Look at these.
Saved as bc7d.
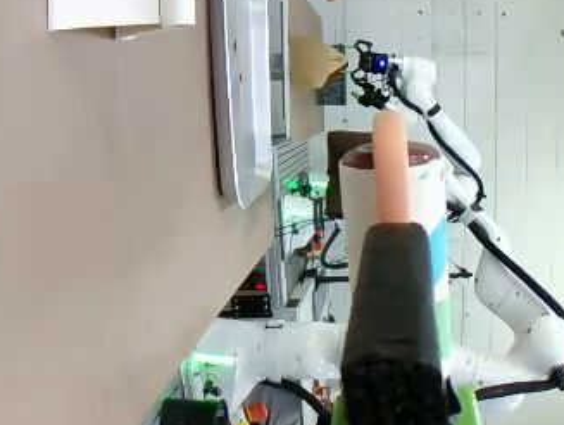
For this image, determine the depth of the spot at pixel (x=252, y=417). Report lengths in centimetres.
130.5 cm
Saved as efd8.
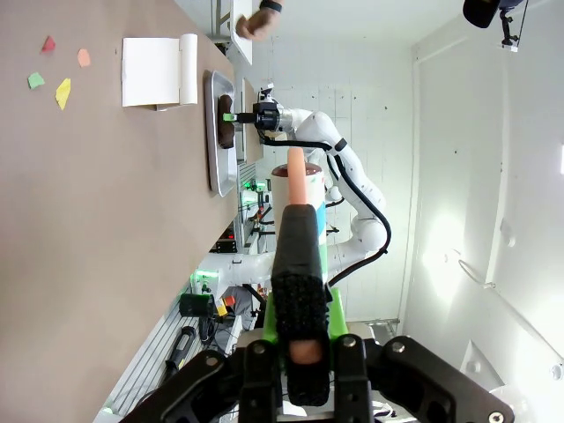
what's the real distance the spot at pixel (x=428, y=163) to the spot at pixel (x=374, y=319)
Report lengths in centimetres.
256.9 cm
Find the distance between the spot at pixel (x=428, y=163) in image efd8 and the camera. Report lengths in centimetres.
372.2 cm
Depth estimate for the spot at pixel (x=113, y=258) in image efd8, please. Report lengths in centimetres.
37.2 cm
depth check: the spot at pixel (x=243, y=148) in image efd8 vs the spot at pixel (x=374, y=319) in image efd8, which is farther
the spot at pixel (x=374, y=319) in image efd8
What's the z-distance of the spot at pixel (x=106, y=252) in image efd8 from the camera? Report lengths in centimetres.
35.6 cm
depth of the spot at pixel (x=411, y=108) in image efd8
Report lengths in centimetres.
396.4 cm
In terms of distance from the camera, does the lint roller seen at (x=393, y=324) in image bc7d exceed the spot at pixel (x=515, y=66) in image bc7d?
no
